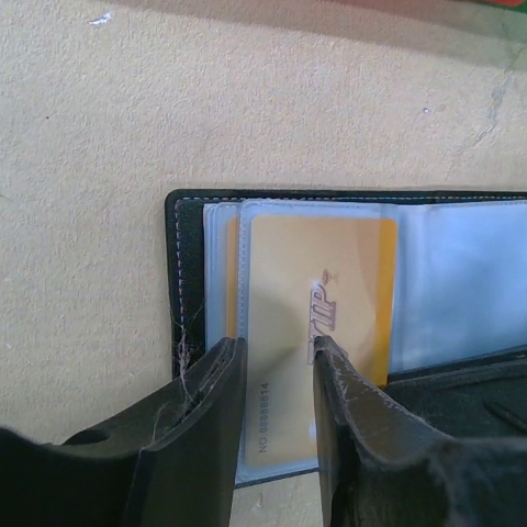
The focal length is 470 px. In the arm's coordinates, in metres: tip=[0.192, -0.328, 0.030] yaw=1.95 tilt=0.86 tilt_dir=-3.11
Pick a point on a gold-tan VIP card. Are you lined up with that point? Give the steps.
Gold-tan VIP card: at (323, 258)
Spot straight below the gripper: (269, 342)
Error right in the picture ≈ 0.019 m
Error up in the picture ≈ 0.028 m
Picture right, in the arm's axes = (cos(yaw), sin(yaw)) = (cos(1.95), sin(1.95)) = (-0.370, 0.929)
Picture up, in the arm's axes = (-sin(yaw), cos(yaw)) = (-0.929, -0.370)
Move = error right * picture right + error up * picture up = 0.019 * (-0.370, 0.929) + 0.028 * (-0.929, -0.370) = (-0.033, 0.007) m
Target = tip + move = (0.192, -0.328) + (-0.033, 0.007) = (0.159, -0.321) m
Distance to move = sqrt((-0.033)^2 + 0.007^2) = 0.034 m
Lined up (within 0.02 m)? 0.034 >= 0.02, so no
